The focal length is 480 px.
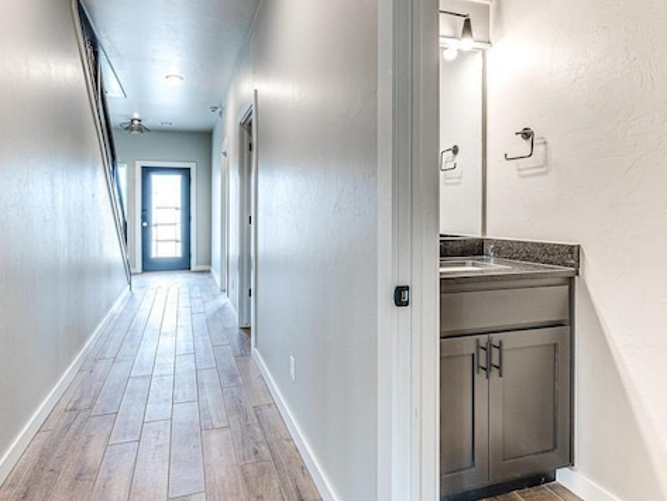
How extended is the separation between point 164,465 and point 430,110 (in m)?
1.88

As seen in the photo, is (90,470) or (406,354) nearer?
(406,354)

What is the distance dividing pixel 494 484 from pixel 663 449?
613 mm

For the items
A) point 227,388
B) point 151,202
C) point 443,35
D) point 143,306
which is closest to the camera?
point 443,35

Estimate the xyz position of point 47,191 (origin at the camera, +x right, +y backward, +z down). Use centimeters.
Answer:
(-157, -265, -33)

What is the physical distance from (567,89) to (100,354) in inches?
142

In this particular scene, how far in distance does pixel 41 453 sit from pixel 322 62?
2152 millimetres

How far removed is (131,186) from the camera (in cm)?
859

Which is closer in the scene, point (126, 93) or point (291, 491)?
point (291, 491)

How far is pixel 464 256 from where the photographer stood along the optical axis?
2487 millimetres

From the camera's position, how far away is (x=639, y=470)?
5.55 feet

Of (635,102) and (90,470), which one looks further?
(90,470)

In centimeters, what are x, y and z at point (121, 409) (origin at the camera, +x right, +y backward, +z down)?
(-119, -275, 89)

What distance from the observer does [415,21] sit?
1.21 metres

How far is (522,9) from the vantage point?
2.21 meters

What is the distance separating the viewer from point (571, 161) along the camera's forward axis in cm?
197

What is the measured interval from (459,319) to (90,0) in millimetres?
3426

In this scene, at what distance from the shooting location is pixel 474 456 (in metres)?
1.85

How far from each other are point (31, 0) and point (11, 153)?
2.99 ft

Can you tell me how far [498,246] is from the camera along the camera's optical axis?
2401 mm

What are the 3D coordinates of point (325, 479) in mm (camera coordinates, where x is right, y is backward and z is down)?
(-32, -1886, 882)

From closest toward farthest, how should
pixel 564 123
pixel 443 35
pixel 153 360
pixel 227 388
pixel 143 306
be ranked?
1. pixel 564 123
2. pixel 443 35
3. pixel 227 388
4. pixel 153 360
5. pixel 143 306

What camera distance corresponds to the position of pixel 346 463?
5.48ft
